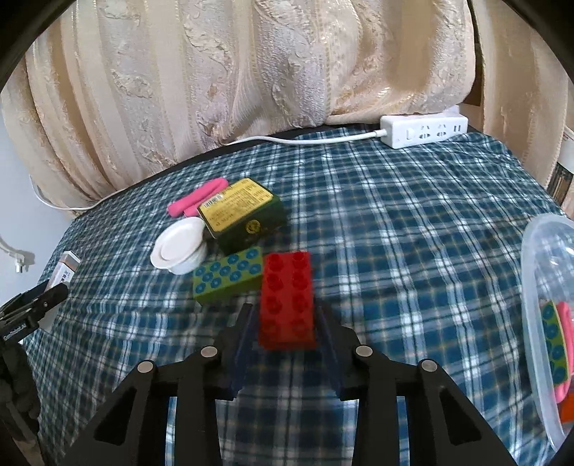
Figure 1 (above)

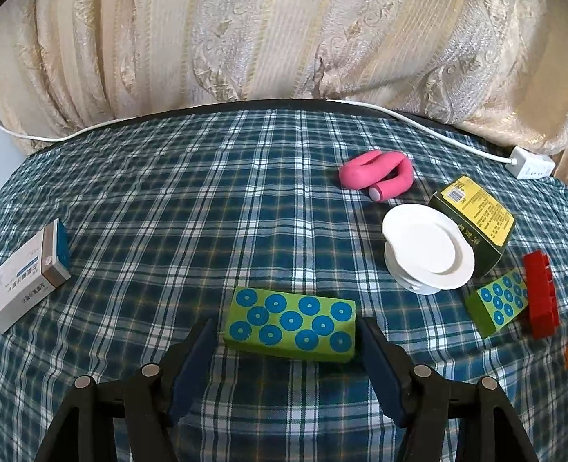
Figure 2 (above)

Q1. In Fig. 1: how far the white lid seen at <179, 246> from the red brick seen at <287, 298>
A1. approximately 12.9 cm

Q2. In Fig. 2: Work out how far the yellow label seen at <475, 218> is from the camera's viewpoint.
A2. approximately 13.7 cm

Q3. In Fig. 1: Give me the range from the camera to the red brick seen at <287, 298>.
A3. approximately 12.1 cm

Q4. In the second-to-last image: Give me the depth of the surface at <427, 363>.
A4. approximately 6.3 cm

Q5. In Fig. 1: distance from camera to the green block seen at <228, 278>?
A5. approximately 15.9 cm

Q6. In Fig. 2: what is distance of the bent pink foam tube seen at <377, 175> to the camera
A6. approximately 18.2 cm

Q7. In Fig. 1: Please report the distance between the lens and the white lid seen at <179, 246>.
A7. approximately 19.3 cm

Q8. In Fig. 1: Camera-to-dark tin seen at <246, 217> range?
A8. approximately 17.8 cm

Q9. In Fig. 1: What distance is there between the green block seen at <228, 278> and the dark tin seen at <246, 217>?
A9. approximately 5.2 cm

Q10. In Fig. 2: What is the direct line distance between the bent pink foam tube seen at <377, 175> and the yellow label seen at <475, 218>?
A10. approximately 8.2 cm

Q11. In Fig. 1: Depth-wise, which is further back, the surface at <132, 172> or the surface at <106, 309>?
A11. the surface at <132, 172>

